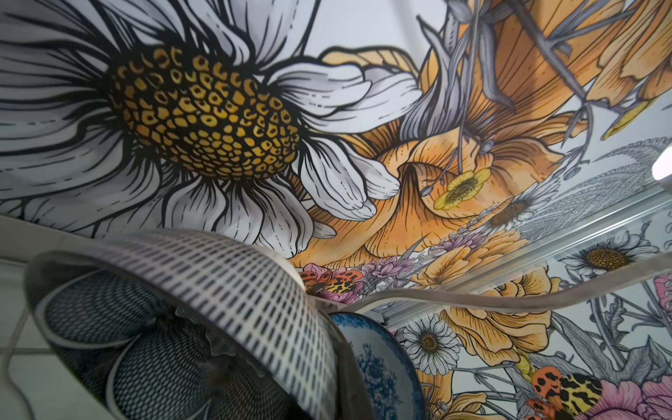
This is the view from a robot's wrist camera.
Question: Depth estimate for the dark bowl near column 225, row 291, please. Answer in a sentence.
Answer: It's 57 millimetres away.

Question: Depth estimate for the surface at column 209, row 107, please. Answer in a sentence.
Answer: It's 137 millimetres away.

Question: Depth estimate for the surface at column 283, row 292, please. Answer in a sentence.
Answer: It's 70 millimetres away.

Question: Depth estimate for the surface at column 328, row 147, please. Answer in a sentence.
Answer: It's 179 millimetres away.

